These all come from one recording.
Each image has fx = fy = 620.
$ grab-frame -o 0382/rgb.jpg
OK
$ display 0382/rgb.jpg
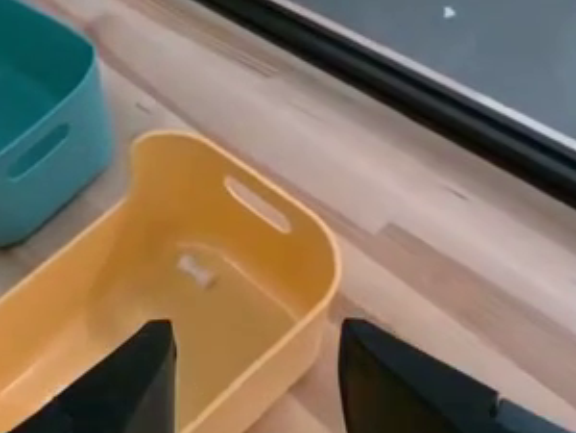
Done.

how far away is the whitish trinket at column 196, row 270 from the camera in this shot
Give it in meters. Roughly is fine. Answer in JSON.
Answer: {"estimate_m": 0.36}
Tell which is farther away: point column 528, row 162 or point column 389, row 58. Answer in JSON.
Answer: {"estimate": "point column 389, row 58"}
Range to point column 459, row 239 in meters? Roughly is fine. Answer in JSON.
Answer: {"estimate_m": 0.36}
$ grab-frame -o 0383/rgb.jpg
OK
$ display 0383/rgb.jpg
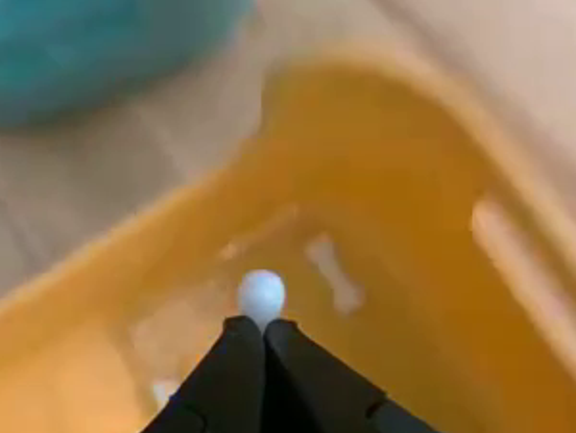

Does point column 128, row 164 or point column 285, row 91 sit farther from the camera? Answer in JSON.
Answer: {"estimate": "point column 128, row 164"}
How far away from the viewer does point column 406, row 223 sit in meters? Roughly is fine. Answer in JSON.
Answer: {"estimate_m": 0.18}
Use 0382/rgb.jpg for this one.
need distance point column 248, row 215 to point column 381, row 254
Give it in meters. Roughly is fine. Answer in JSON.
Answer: {"estimate_m": 0.08}
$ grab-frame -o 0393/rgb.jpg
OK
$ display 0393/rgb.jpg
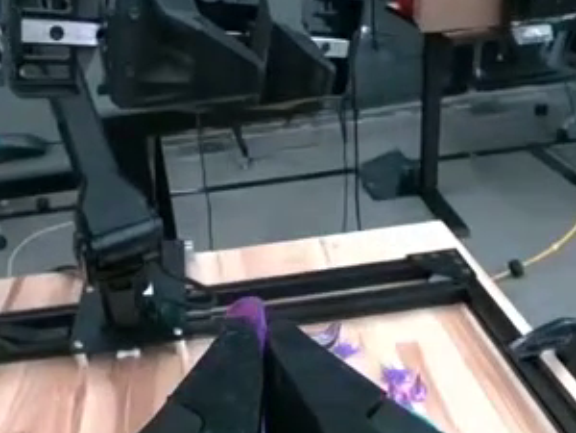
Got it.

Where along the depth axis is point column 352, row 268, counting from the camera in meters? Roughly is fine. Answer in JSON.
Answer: {"estimate_m": 0.75}
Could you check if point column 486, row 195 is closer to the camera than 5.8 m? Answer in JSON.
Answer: {"estimate": true}
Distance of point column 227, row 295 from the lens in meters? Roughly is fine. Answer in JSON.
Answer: {"estimate_m": 0.71}
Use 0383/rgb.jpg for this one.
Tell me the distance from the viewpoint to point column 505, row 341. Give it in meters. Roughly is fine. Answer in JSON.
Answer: {"estimate_m": 0.18}
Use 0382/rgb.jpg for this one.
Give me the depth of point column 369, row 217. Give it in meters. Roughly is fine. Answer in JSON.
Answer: {"estimate_m": 0.38}
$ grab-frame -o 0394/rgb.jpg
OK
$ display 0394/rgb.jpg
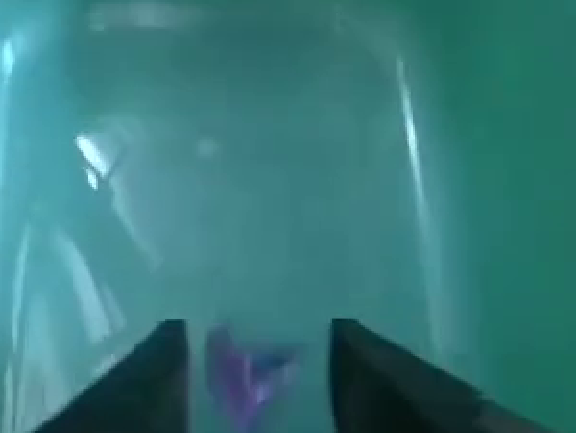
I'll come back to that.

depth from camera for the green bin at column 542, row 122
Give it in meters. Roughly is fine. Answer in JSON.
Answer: {"estimate_m": 0.14}
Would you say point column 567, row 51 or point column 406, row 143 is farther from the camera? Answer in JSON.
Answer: {"estimate": "point column 406, row 143"}
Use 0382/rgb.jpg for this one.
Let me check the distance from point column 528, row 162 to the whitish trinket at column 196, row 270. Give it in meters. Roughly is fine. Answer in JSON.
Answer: {"estimate_m": 0.20}
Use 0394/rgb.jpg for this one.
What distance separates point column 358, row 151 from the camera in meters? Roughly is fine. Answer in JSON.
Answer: {"estimate_m": 0.17}
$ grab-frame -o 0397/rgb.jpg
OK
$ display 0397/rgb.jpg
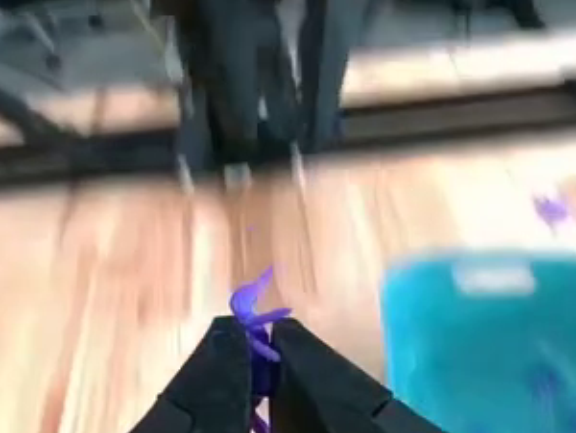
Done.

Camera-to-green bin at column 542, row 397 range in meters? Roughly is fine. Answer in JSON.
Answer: {"estimate_m": 0.41}
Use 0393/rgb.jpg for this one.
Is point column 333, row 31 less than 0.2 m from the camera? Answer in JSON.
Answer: {"estimate": false}
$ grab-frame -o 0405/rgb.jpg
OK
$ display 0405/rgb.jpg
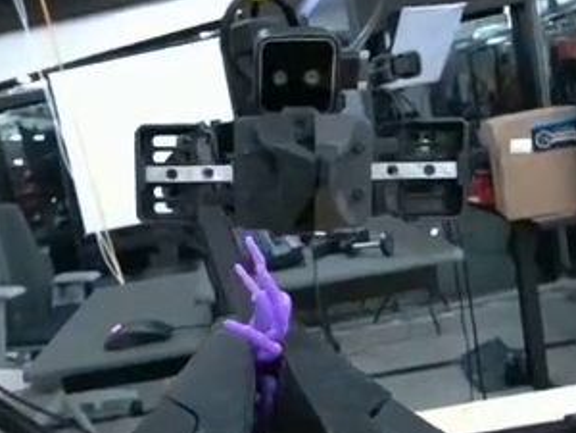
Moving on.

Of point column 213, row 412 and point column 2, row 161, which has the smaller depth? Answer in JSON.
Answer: {"estimate": "point column 213, row 412"}
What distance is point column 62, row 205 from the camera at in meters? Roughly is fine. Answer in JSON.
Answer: {"estimate_m": 3.45}
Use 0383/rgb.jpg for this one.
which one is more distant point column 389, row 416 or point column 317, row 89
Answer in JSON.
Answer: {"estimate": "point column 317, row 89"}
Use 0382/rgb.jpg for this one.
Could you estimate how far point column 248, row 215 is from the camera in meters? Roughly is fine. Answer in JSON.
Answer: {"estimate_m": 0.33}
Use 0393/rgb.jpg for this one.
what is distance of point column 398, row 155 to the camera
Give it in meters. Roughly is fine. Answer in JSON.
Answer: {"estimate_m": 3.07}
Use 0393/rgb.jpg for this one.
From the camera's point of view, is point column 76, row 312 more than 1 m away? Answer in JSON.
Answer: {"estimate": false}
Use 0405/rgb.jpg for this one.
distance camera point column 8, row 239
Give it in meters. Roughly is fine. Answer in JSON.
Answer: {"estimate_m": 2.77}
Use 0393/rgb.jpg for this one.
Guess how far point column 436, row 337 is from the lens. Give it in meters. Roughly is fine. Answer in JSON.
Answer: {"estimate_m": 0.65}
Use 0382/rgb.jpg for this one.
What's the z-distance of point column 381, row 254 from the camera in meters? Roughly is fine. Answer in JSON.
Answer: {"estimate_m": 0.36}
